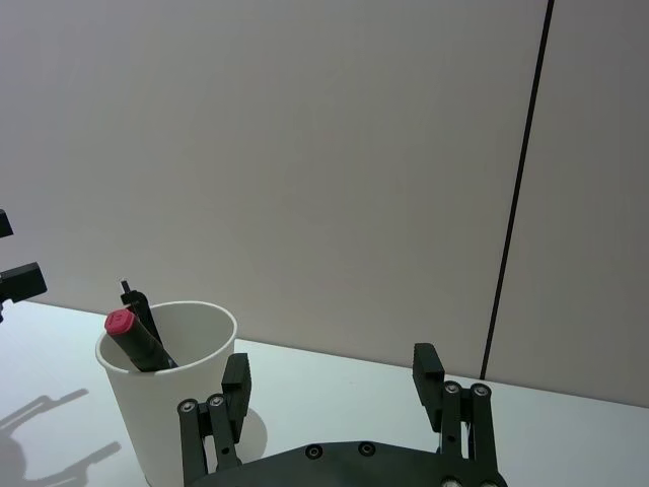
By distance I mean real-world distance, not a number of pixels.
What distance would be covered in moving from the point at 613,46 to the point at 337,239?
251mm

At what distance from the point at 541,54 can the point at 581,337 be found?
0.24 metres

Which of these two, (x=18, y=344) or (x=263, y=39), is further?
(x=18, y=344)

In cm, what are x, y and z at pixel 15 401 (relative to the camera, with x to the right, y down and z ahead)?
(-28.5, 14.7, 37.0)

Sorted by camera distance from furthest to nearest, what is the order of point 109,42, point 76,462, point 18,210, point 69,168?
point 18,210, point 69,168, point 109,42, point 76,462

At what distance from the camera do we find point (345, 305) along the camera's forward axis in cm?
41.0

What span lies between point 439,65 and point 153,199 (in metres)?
0.31

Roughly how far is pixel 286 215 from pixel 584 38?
0.881 ft

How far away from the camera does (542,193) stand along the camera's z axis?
315mm

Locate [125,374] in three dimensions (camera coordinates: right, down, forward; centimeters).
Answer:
(-11.3, 7.5, 22.8)

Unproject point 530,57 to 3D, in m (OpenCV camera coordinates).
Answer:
(0.149, -0.133, 0.282)

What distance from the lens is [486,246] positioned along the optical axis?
1.130 ft

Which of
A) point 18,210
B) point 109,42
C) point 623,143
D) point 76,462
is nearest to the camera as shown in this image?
point 623,143

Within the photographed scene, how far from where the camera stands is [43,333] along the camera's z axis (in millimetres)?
470

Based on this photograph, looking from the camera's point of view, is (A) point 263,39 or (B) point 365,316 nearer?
(A) point 263,39

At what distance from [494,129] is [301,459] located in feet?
0.94

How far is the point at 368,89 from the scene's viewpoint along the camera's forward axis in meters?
0.32

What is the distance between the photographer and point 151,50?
14.21 inches

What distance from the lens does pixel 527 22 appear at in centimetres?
27.4

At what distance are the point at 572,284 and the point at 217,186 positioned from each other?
335 mm

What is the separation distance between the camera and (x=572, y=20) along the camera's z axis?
267mm

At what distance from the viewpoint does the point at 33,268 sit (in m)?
0.24

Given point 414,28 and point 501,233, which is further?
point 501,233
